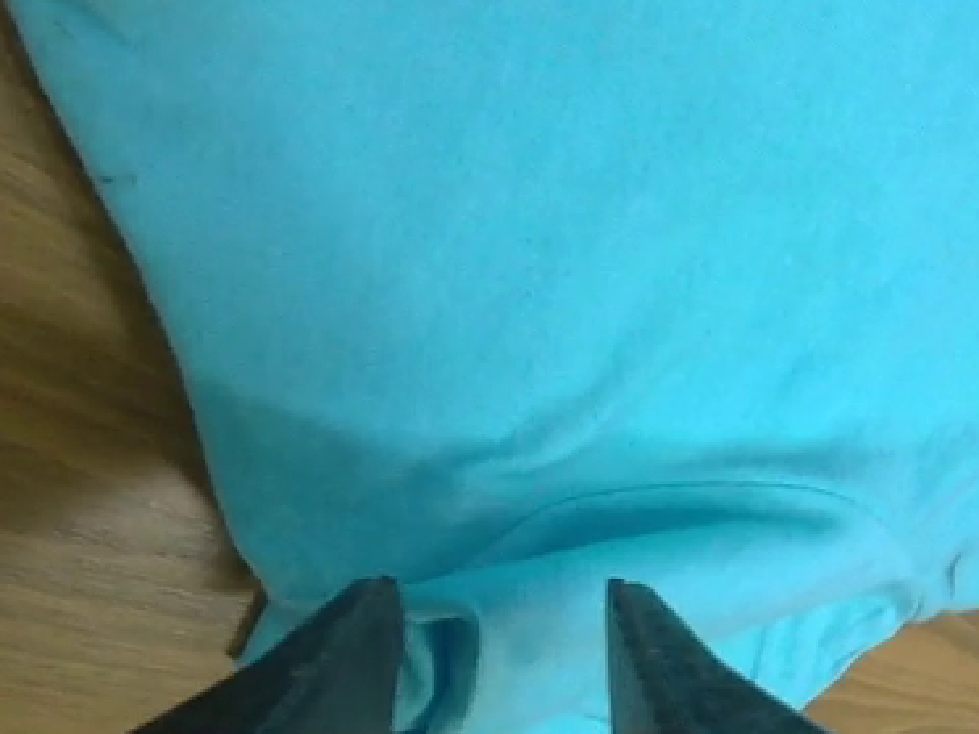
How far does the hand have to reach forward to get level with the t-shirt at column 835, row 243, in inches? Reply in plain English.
Approx. 3.7 inches.
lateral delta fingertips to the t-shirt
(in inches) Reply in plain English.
Roughly 2.7 inches right for the t-shirt.
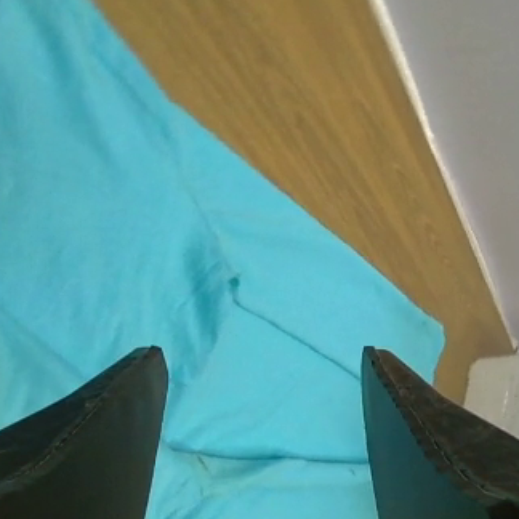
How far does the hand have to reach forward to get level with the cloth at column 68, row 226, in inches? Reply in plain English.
Approx. 5.1 inches.
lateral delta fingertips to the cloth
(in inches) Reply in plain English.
Roughly 3.8 inches left for the cloth.
